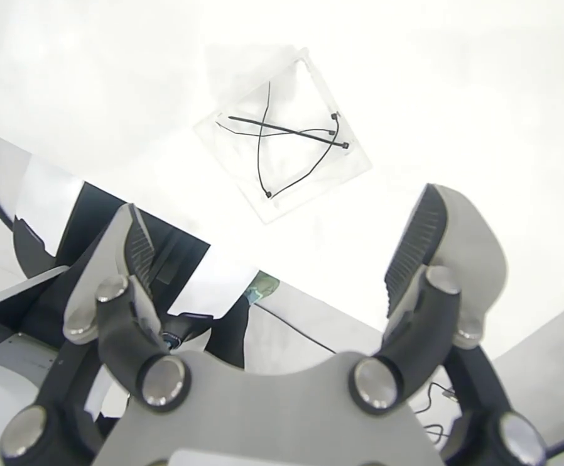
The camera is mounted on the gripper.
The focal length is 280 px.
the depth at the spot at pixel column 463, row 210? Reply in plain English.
Maybe 3.5 inches.
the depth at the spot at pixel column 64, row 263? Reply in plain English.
Maybe 27.8 inches.
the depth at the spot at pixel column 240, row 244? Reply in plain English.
Maybe 11.3 inches.
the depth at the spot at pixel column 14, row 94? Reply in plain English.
Maybe 8.3 inches.
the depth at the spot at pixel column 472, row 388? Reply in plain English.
Maybe 3.1 inches.
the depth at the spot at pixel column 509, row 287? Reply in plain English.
Maybe 11.8 inches.
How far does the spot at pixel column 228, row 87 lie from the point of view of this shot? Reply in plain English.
That's 8.1 inches.
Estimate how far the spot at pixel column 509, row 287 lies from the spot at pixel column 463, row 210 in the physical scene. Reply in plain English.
About 10.8 inches apart.
